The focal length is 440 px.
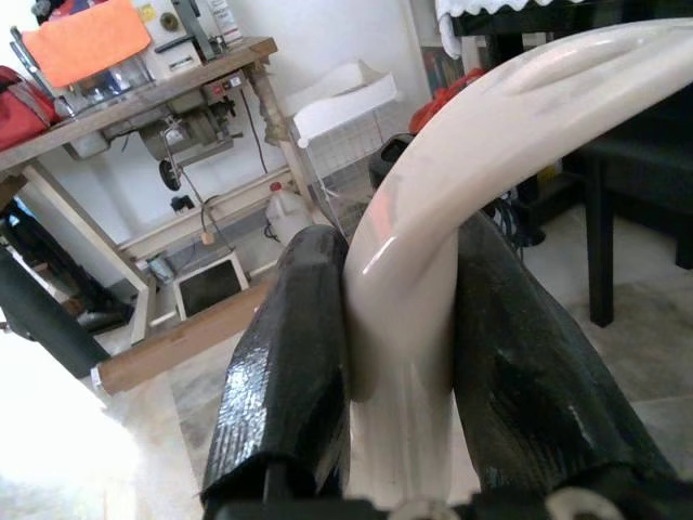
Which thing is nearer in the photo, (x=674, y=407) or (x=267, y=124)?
(x=674, y=407)

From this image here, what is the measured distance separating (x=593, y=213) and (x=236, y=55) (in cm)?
92.8

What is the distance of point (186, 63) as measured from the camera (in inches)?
47.69

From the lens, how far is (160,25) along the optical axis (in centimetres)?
114.8

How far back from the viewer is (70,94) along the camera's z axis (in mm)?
1219

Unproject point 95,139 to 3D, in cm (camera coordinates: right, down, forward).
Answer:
(-66.4, -29.7, 115.6)

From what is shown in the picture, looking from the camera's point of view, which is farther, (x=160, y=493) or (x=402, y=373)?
(x=160, y=493)

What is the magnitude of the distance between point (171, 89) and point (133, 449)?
92.1 cm

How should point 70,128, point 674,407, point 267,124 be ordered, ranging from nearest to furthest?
point 674,407
point 70,128
point 267,124

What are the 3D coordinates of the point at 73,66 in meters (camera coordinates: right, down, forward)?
(-0.687, -0.464, 1.100)

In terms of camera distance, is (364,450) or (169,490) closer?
(364,450)

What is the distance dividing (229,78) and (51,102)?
1.603 feet

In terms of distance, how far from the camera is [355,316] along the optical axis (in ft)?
0.231

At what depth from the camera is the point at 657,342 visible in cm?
88.1

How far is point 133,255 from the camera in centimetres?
156.7

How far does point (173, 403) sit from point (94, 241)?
628 millimetres

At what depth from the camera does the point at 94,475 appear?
1082 millimetres

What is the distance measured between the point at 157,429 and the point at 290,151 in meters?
0.954

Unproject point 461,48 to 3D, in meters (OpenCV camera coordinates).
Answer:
(0.264, -0.468, 1.006)

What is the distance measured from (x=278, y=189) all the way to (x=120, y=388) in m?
0.794

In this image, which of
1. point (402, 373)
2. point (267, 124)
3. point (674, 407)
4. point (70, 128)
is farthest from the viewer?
point (267, 124)

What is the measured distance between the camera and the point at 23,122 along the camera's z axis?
1.112 m

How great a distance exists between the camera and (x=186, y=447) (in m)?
1.048
